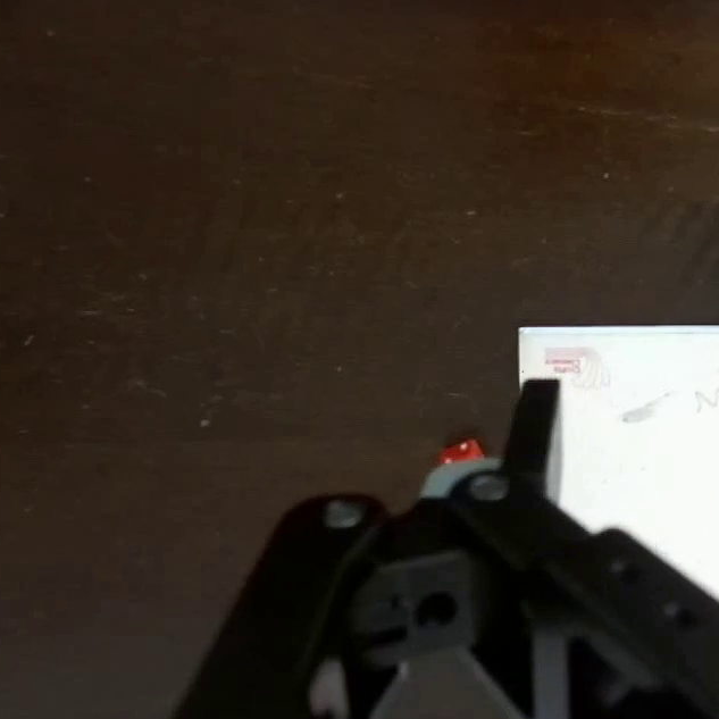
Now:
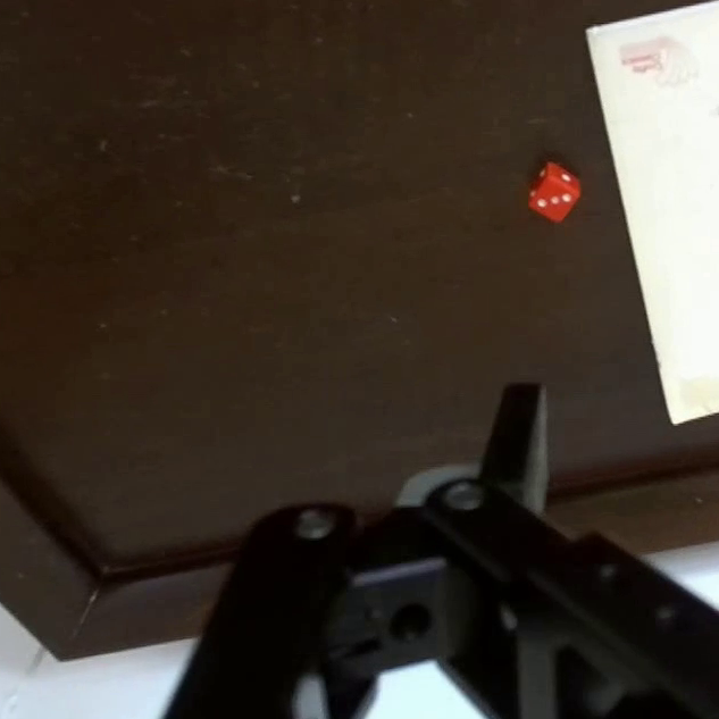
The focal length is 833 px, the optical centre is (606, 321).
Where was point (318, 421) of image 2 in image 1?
[155, 651]
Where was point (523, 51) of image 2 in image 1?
[458, 334]
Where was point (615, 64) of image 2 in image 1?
[538, 361]
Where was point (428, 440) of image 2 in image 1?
hidden
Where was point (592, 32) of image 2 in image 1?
[524, 331]
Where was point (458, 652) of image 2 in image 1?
on the gripper
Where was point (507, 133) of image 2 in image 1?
[427, 401]
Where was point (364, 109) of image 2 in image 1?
[297, 356]
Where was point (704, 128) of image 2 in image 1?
[608, 431]
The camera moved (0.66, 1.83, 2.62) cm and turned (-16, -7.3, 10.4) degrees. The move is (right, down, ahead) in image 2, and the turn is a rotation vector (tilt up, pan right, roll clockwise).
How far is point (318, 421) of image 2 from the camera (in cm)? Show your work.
Match in image 1: (155, 651)
Lens distortion: small
Without the rotation = (155, 651) rotated by (16, 7.3, -10.4) degrees = (349, 450)
Parallax in x = 349 − 318 = 31 px
Pixels from centre = 349 − 606 = -257 px
Depth = (focal length × move right − pixels from centre × move ahead) / parallax = (833 × 0.66 − (-257) × 2.62) / 31 = (549.78 − (-673.34)) / 31 = 1223.12 / 31 = 39.5 cm
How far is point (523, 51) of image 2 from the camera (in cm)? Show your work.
Match in image 1: (458, 334)
Lens distortion: small
Without the rotation = (458, 334) rotated by (16, 7.3, -10.4) degrees = (546, 116)
Parallax in y = 116 − 51 = 65 px
Pixels from centre = 116 − 321 = -205 px
Depth = (focal length × move down − pixels from centre × move ahead) / parallax = (833 × 1.83 − (-205) × 2.62) / 65 = (1524.39 − (-537.1)) / 65 = 2061.49 / 65 = 31.7 cm
